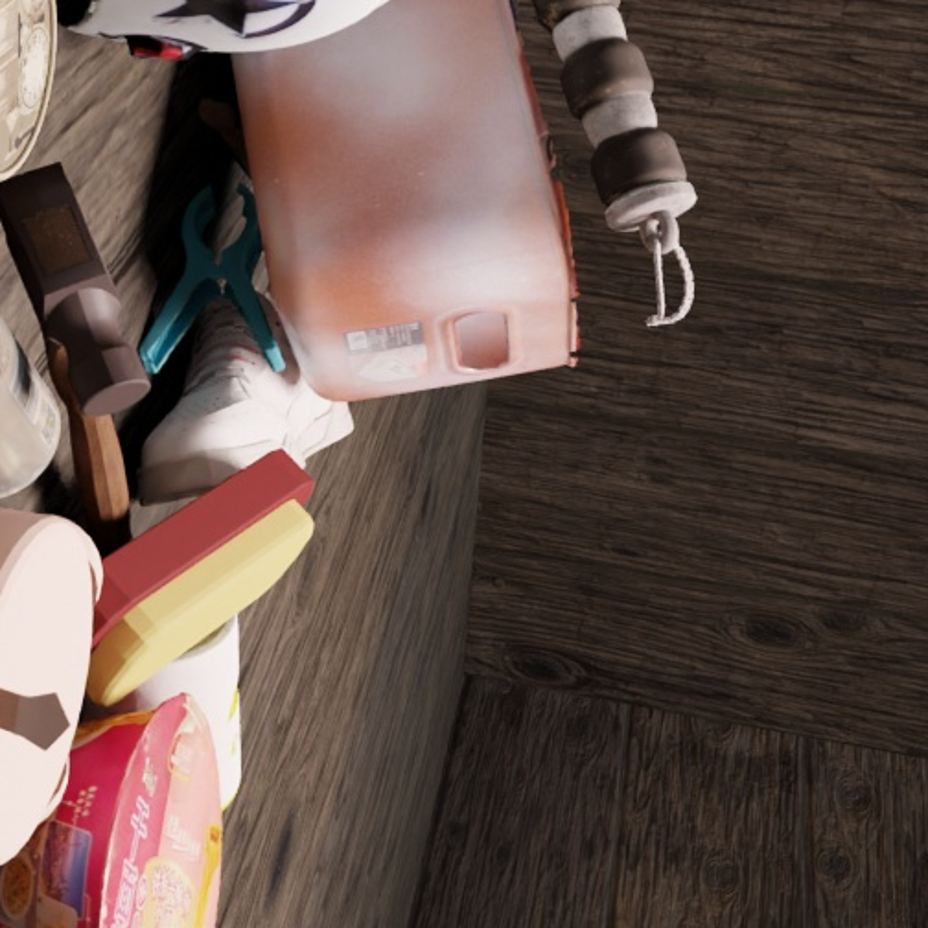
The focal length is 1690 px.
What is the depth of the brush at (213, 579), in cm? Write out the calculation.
Opposite edges: (92, 649), (312, 486)
Actual span parallel to the image plane ~ 13.0 cm
Span in the image = sqrt((312 - 92)**2 + (649 - 486)**2) = 274 px
Distance = focal length * actual span / span in the image = 1690 * 13.0 / 274 = 80.2 cm
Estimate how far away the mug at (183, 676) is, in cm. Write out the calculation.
Opposite edges: (229, 619), (229, 807)
Actual span parallel to the image plane ~ 9.7 cm
Span in the image = 807 - 619 = 188 px
Distance = focal length * actual span / span in the image = 1690 * 9.7 / 188 = 87.2 cm
